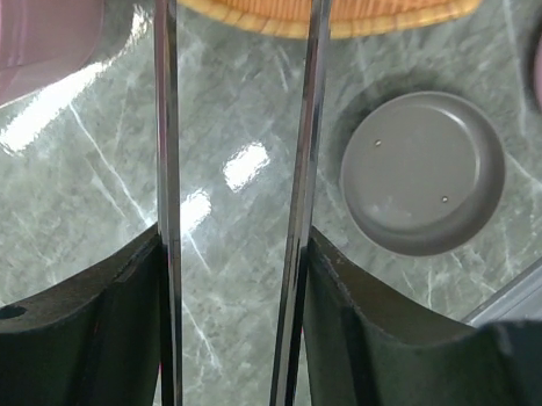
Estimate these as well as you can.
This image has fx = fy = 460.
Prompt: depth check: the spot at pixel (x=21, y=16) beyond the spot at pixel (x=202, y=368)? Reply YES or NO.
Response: NO

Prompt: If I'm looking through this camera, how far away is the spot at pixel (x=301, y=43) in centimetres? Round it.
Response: 29

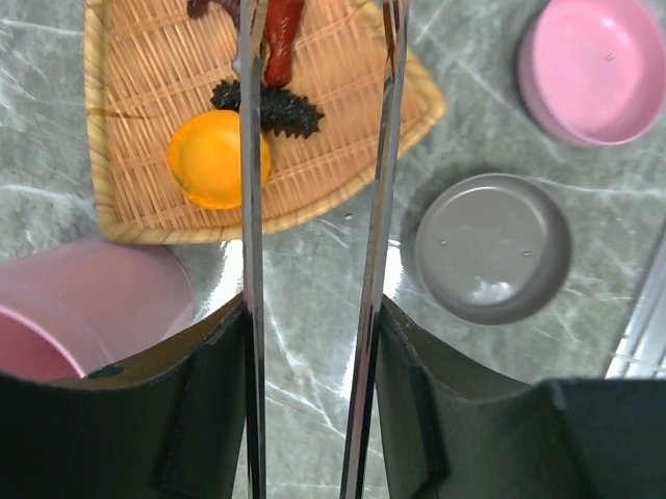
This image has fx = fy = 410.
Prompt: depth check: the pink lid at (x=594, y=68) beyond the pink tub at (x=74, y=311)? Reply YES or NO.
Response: YES

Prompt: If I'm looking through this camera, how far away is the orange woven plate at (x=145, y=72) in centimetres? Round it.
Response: 26

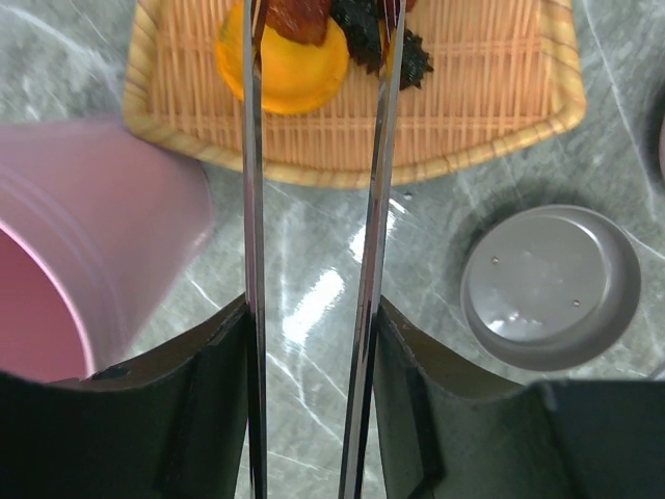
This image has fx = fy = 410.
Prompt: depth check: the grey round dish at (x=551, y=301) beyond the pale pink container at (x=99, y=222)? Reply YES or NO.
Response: YES

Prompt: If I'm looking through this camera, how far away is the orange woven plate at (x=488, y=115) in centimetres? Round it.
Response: 22

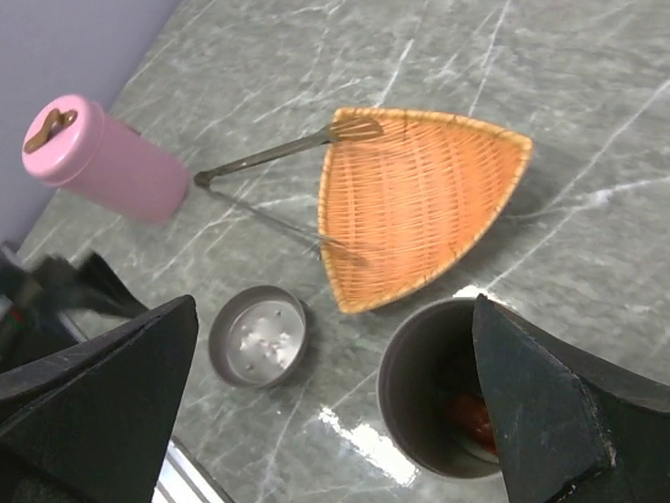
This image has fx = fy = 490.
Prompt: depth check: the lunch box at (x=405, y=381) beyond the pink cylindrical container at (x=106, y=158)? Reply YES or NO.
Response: NO

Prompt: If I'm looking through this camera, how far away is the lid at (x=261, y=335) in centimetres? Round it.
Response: 53

